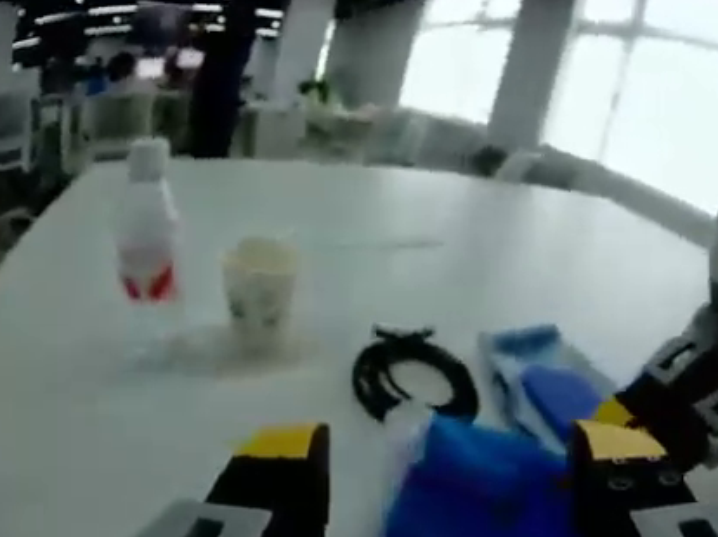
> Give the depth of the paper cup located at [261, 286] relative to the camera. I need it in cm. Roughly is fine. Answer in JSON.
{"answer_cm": 28}
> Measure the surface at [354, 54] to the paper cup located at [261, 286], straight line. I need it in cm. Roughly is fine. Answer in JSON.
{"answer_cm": 612}
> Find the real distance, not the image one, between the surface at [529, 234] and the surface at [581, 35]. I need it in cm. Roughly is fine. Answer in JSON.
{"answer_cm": 259}
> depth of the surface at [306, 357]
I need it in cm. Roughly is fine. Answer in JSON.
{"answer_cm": 32}
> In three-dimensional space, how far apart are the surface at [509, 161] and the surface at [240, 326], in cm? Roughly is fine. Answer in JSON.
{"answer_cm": 139}
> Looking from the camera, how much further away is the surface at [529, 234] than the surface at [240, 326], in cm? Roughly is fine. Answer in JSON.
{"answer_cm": 47}
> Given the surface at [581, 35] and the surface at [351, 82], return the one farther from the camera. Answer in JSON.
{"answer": "surface at [351, 82]"}
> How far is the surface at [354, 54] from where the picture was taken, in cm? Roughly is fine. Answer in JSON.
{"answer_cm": 532}
